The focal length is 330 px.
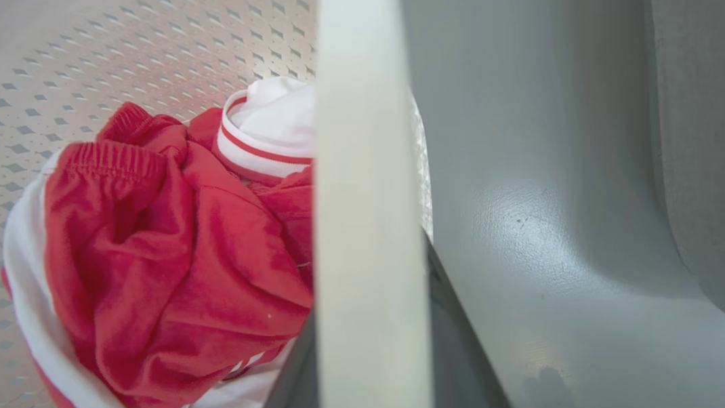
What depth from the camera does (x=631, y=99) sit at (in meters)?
0.281

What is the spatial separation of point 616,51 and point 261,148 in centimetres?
32.8

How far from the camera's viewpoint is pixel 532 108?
296mm

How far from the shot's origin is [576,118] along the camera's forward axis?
29.3 centimetres

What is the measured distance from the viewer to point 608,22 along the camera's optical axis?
0.964 feet

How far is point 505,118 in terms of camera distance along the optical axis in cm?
29.2

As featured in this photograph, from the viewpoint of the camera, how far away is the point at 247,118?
0.598 ft

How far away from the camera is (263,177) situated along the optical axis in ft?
0.595

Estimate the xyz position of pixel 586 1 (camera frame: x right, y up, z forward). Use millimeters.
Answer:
(214, 194, 302)

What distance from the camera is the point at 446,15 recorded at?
30.4 centimetres

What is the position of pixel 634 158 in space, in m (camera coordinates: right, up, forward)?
(0.236, 0.040, 0.275)

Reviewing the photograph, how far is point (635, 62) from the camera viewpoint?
0.283m

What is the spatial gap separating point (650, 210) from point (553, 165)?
0.084 meters

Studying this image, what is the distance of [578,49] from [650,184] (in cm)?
13.8

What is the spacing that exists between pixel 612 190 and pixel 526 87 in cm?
11.8

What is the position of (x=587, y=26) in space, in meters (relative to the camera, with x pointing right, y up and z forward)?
(0.213, 0.168, 0.300)
